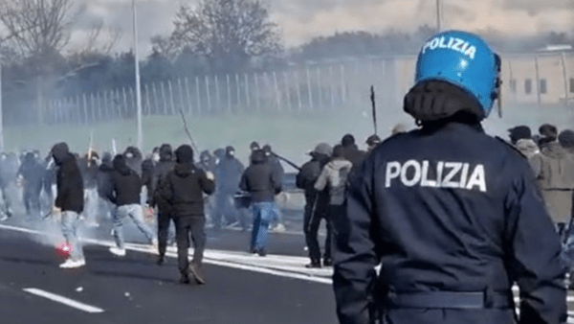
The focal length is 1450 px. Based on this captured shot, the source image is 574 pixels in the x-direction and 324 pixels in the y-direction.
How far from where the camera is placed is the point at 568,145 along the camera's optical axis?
48.8ft

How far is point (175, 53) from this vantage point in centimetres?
5378

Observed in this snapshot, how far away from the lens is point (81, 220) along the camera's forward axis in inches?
1191

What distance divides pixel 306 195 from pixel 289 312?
4.90 m

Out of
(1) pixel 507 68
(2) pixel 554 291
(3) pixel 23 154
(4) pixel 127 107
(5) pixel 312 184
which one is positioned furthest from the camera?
(4) pixel 127 107

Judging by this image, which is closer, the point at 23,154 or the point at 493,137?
the point at 493,137

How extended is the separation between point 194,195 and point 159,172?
3892 mm

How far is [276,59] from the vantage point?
45.2 meters

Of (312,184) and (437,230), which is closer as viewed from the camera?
(437,230)

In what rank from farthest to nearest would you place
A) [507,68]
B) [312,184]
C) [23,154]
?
[23,154]
[507,68]
[312,184]

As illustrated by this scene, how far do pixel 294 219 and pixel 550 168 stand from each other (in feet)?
48.6

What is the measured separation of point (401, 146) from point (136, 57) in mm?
35517

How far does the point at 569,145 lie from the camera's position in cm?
1487

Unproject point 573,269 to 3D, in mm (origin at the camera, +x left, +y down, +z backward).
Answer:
(-2680, 1007, -13609)

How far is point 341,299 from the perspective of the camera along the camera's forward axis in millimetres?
4277

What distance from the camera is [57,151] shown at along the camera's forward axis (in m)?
19.2

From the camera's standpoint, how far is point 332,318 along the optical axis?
13203mm

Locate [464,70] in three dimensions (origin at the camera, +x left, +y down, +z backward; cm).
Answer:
(-52, -27, -427)

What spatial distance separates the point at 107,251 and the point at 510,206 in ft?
62.0

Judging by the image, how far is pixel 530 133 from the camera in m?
15.2

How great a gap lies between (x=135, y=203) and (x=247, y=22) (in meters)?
31.5

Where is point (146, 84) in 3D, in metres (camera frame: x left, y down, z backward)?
(4.84, -2.66, -50.22)

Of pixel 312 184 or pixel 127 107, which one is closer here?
pixel 312 184
